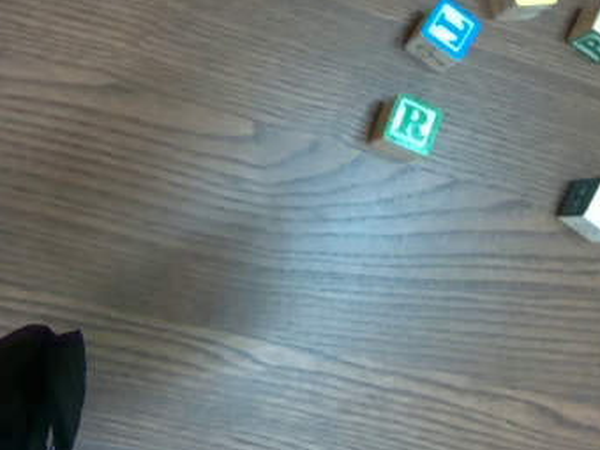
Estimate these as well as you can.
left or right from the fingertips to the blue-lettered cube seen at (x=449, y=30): Right.
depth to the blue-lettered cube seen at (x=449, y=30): 34.5 cm.
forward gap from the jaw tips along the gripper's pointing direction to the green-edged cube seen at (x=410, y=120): 23.8 cm.
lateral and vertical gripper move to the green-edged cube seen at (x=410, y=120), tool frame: 4.2 cm right, 5.5 cm down.
